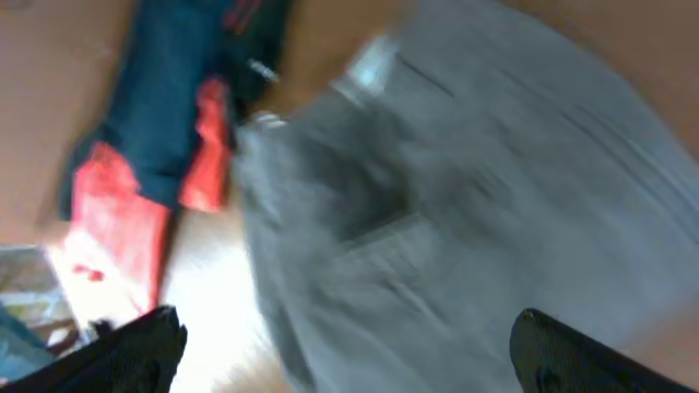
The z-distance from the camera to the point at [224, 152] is 40.1 centimeters.
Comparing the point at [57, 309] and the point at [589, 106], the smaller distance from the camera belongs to the point at [589, 106].
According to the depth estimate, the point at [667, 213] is 20.0 centimeters from the camera.
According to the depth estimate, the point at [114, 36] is 59.8 centimeters from the camera.
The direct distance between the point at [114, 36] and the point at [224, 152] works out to 39.4 centimeters.
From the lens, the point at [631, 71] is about 21.9 centimeters away.
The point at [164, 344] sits 8.6 centimeters from the camera.
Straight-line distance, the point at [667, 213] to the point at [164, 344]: 25.6 centimeters.
